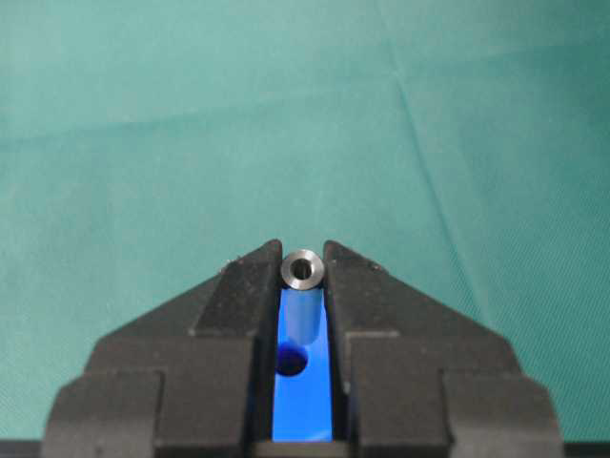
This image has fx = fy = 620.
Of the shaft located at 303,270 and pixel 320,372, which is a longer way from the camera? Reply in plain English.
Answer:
Pixel 320,372.
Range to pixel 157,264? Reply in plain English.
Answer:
293mm, roughly.
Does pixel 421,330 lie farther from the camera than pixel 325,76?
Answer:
No
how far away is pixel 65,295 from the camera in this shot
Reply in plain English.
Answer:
It's about 287mm away.
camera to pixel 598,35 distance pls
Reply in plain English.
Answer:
Maybe 349mm.
